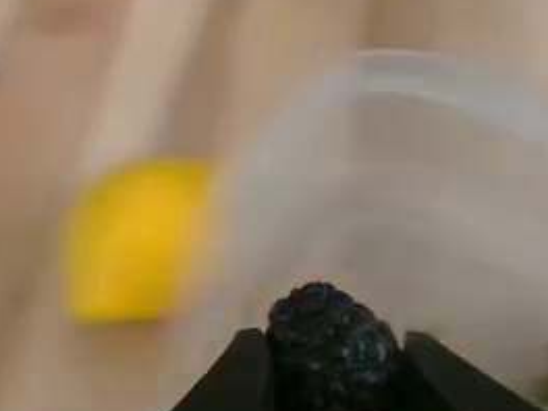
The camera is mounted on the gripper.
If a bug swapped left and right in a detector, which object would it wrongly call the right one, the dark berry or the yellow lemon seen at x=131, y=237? the yellow lemon
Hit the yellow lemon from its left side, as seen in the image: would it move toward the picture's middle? yes
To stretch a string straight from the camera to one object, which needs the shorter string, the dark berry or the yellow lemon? the dark berry
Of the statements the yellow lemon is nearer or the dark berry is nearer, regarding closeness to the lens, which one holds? the dark berry is nearer
